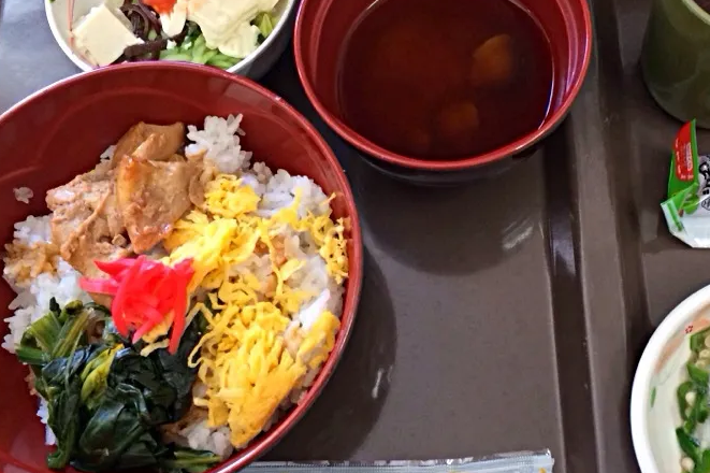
Operator: Depth estimate for the shredded egg crepe, please.
A. 10 cm
B. 5 cm
C. 20 cm
D. 37 cm
Robot: D
Operator: how far is it point [170, 87] to the shredded egg crepe at pixel [257, 301]
A. 2 cm
B. 4 cm
C. 1 cm
D. 9 cm
Robot: D
Operator: For this image, is point [170, 87] less than 30 cm away from the camera?
A. Yes
B. No
Robot: B
Operator: Tell me how far it is between point [64, 251] and point [430, 448].
A. 26 cm
B. 15 cm
C. 43 cm
Robot: B
